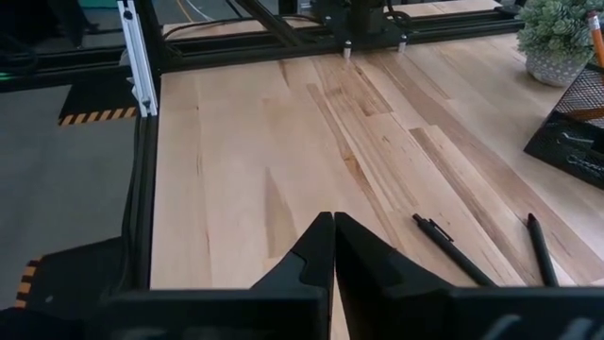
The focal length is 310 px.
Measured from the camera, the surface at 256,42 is 21 in away.
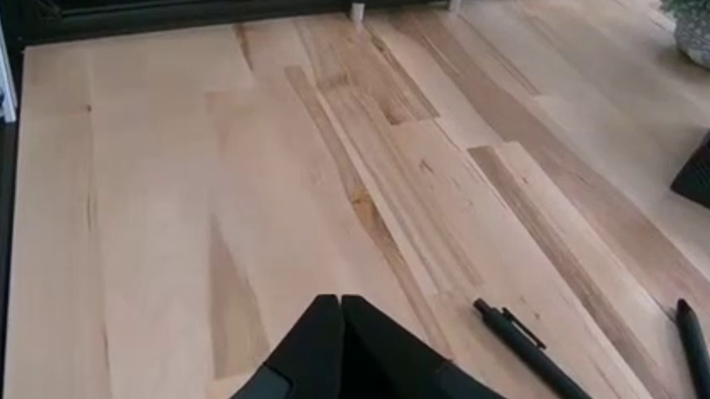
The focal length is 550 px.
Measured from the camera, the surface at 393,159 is 16 in away.
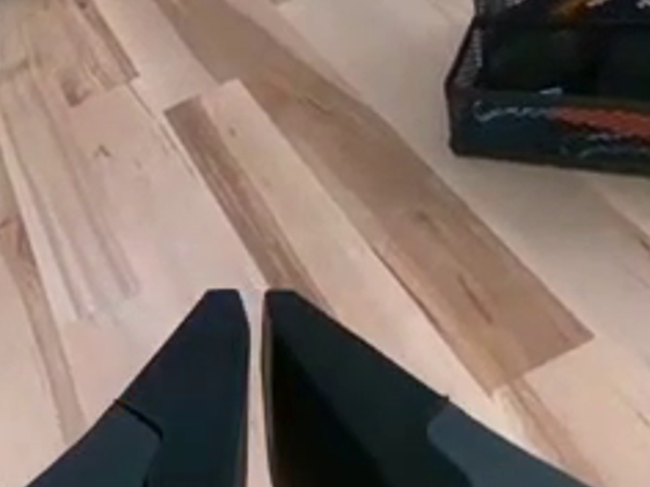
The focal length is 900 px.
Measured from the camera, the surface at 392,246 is 15 in away.
